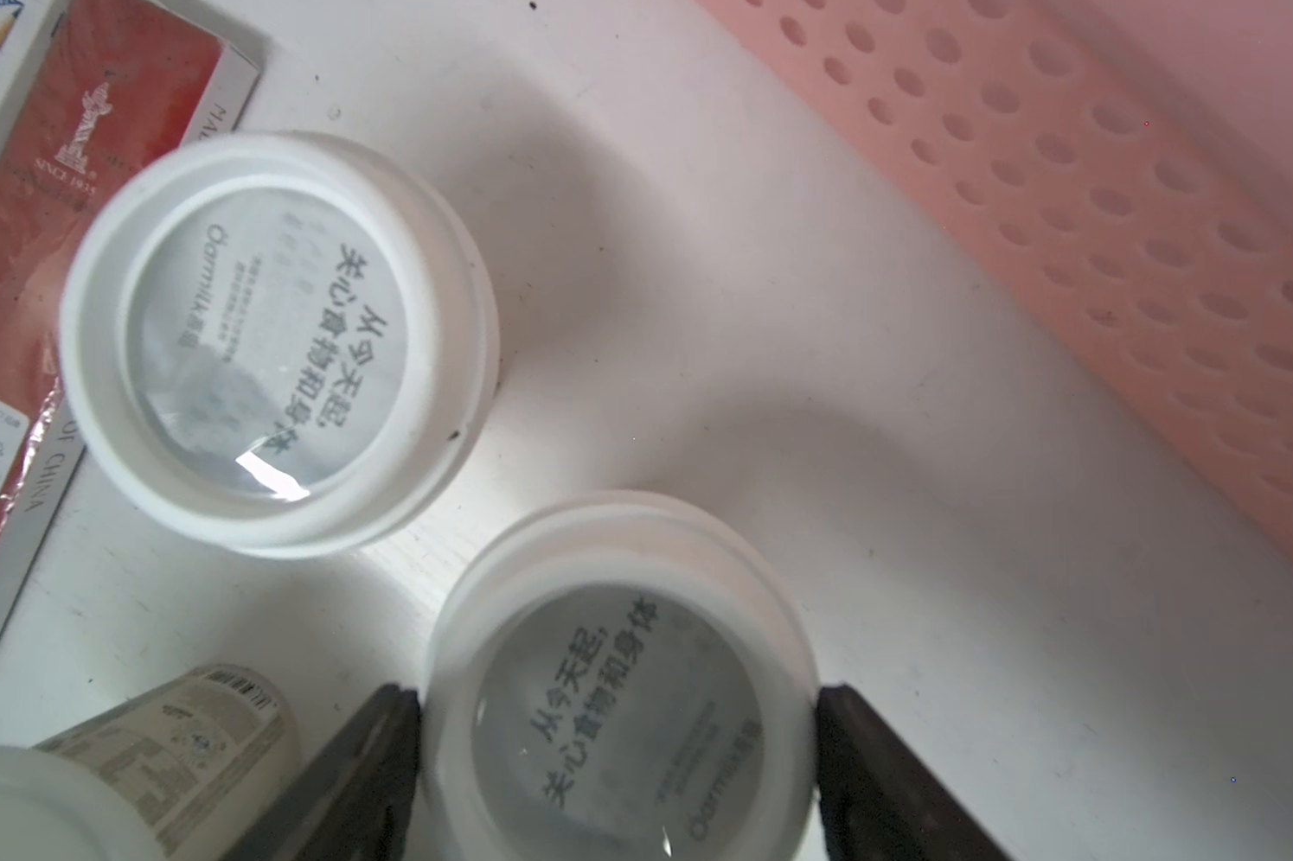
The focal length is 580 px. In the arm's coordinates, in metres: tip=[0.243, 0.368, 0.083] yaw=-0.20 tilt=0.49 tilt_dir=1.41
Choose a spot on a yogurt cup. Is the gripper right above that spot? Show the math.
Yogurt cup: pixel (280, 347)
Spot straight below the gripper: (607, 709)
Offset right in the picture ≈ -0.059 m
Offset up in the picture ≈ 0.058 m
Picture right, in the arm's axes = (cos(yaw), sin(yaw)) = (cos(-0.20), sin(-0.20)) = (0.980, -0.199)
Picture up, in the arm's axes = (-sin(yaw), cos(yaw)) = (0.199, 0.980)
Move = offset right × picture right + offset up × picture up = -0.059 × (0.980, -0.199) + 0.058 × (0.199, 0.980) = (-0.046, 0.069) m
New position = tip + move = (0.243, 0.368) + (-0.046, 0.069) = (0.197, 0.437) m
Length of the move = √((-0.046)² + 0.069²) = 0.083 m
Lined up (within 0.02 m)? 0.083 ≥ 0.02, so no
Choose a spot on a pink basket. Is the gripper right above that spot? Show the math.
Pink basket: pixel (1133, 246)
Spot straight below the gripper: (607, 709)
Offset right in the picture ≈ 0.106 m
Offset up in the picture ≈ 0.080 m
Picture right, in the arm's axes = (cos(yaw), sin(yaw)) = (cos(-0.20), sin(-0.20)) = (0.980, -0.199)
Picture up, in the arm's axes = (-sin(yaw), cos(yaw)) = (0.199, 0.980)
Move = offset right × picture right + offset up × picture up = 0.106 × (0.980, -0.199) + 0.080 × (0.199, 0.980) = (0.120, 0.057) m
New position = tip + move = (0.243, 0.368) + (0.120, 0.057) = (0.363, 0.425) m
Length of the move = √(0.120² + 0.057²) = 0.133 m
Lined up (within 0.02 m)? 0.133 ≥ 0.02, so no
